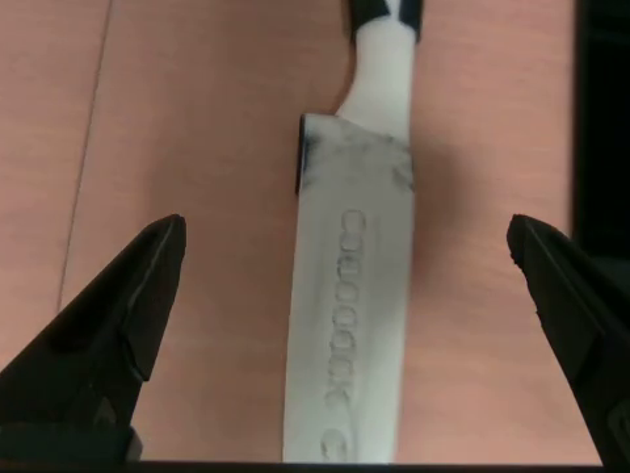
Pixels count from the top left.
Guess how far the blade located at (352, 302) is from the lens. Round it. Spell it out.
eighteen centimetres
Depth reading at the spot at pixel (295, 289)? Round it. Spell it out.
eighteen centimetres
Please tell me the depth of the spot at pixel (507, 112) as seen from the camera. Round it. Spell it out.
twenty-one centimetres
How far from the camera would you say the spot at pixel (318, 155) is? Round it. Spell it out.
eighteen centimetres
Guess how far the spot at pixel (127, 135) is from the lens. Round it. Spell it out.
nineteen centimetres
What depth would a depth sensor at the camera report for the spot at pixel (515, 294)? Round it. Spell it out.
twenty centimetres
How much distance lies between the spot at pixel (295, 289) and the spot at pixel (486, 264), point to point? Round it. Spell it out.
nine centimetres
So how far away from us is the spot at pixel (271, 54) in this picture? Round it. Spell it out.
twenty-one centimetres
